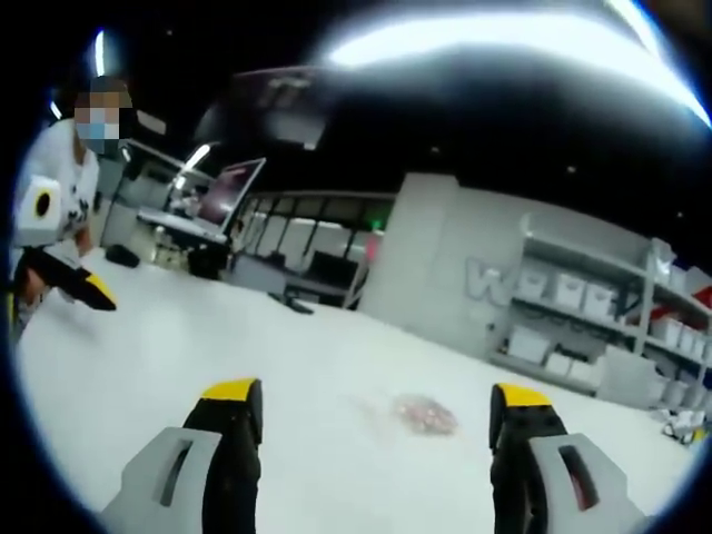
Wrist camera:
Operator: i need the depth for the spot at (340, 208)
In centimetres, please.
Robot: 438.9 centimetres
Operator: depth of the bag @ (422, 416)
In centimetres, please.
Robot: 28.7 centimetres
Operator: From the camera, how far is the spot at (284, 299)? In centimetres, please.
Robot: 74.8 centimetres
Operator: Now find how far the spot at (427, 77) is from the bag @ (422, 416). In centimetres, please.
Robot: 285.3 centimetres
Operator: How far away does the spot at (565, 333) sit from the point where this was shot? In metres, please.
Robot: 1.754 metres
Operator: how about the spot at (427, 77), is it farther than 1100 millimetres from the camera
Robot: Yes
